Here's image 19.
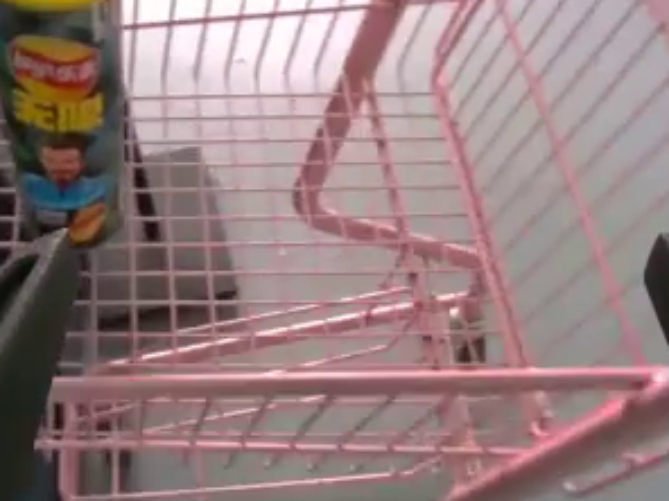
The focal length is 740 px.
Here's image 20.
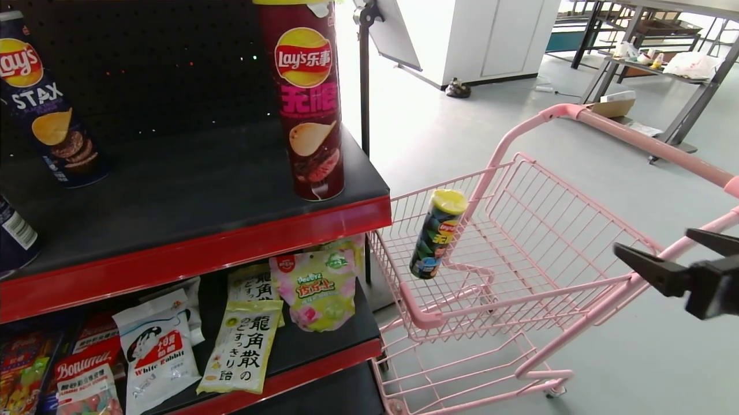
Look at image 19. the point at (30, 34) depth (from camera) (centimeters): 35
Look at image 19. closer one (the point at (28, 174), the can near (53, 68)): can near (53, 68)
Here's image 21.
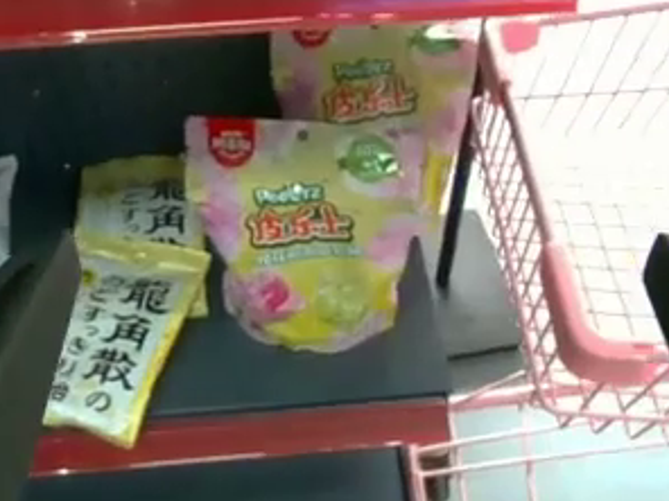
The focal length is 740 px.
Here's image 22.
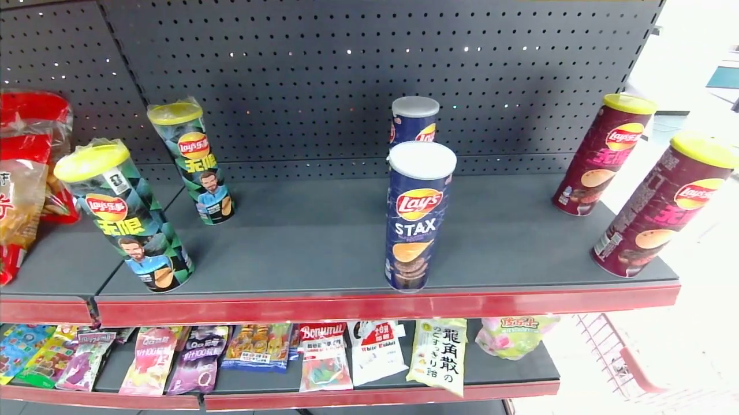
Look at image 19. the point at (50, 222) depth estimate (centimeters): 48
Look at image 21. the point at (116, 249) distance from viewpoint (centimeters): 68
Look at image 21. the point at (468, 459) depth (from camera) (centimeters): 106
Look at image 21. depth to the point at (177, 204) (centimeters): 71
